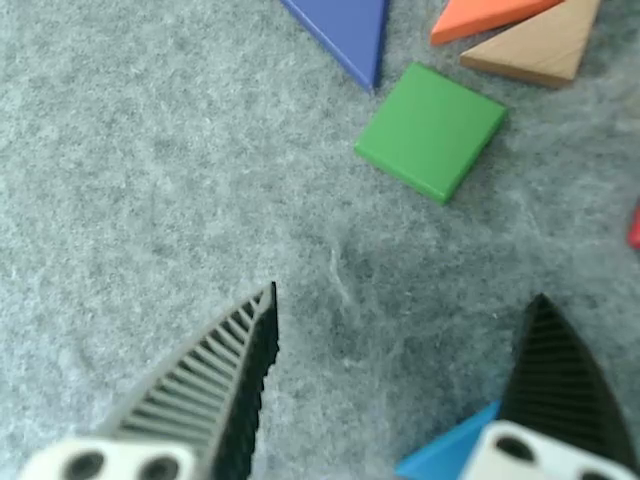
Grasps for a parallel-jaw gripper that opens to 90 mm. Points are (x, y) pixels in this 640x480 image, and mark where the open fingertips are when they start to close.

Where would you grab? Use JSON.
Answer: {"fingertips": [[309, 121], [546, 201]]}

